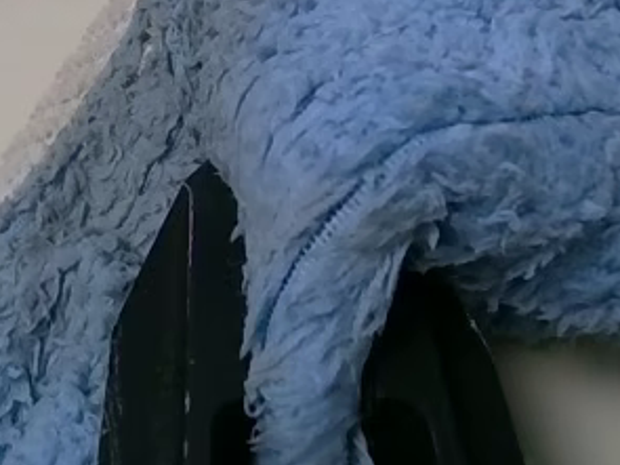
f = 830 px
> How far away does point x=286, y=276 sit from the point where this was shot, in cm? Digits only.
8.2
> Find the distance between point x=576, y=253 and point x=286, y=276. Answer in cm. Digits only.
3.8
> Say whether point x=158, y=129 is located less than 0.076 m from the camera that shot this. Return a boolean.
false
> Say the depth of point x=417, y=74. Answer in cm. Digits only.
8.4
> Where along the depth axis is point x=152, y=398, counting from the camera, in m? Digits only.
0.083
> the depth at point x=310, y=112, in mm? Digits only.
85
